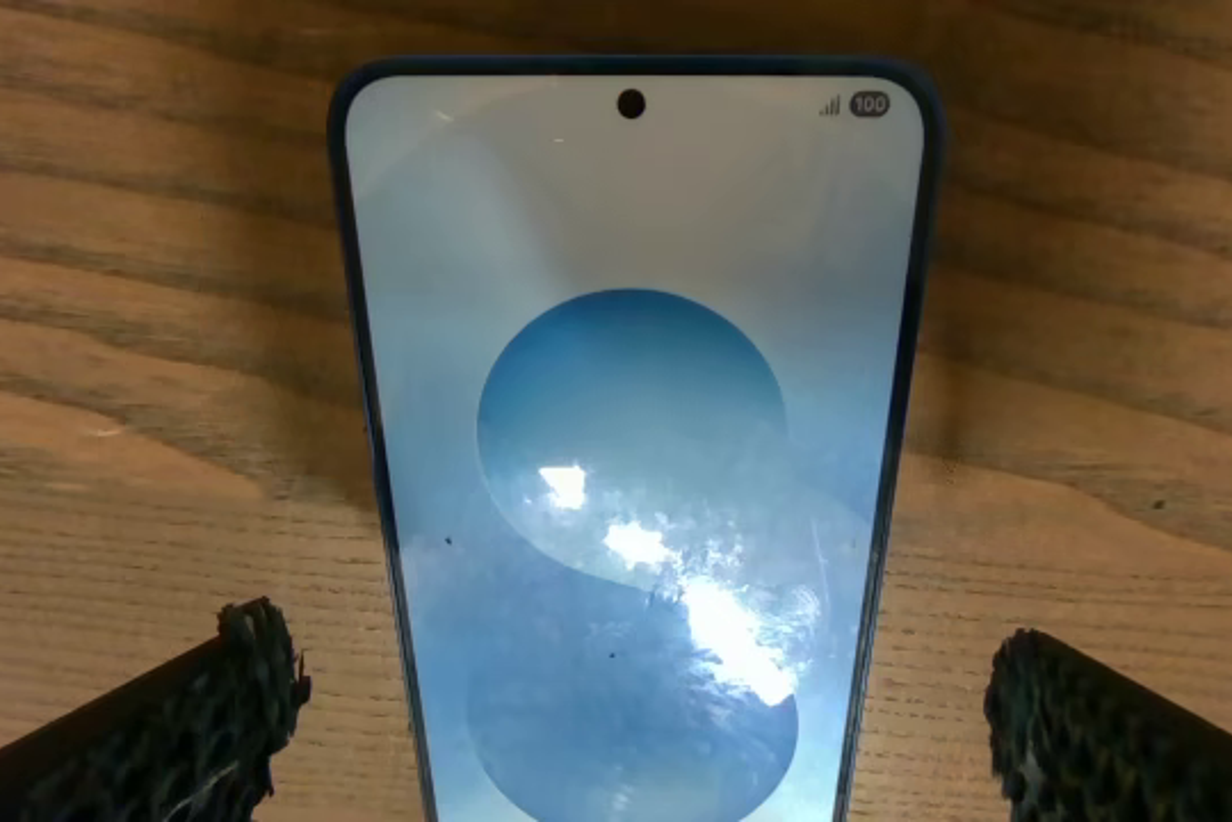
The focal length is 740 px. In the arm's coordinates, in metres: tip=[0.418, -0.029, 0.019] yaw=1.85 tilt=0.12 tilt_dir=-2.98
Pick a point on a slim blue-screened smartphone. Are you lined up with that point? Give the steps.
Slim blue-screened smartphone: pixel (633, 460)
Where the gripper would land: (635, 589)
Gap right in the image ≈ -0.001 m
Gap up in the image ≈ 0.022 m
Image right, in the arm's axes = (cos(yaw), sin(yaw)) = (cos(1.85), sin(1.85)) = (-0.276, 0.961)
Image up, in the arm's axes = (-sin(yaw), cos(yaw)) = (-0.961, -0.276)
Move = gap right × image right + gap up × image up = -0.001 × (-0.276, 0.961) + 0.022 × (-0.961, -0.276) = (-0.021, -0.007) m
Goal = tip + move = (0.418, -0.029) + (-0.021, -0.007) = (0.397, -0.036) m
Length of the move = √((-0.021)² + (-0.007)²) = 0.022 m
Lined up (within 0.02 m)? 0.022 ≥ 0.02, so no
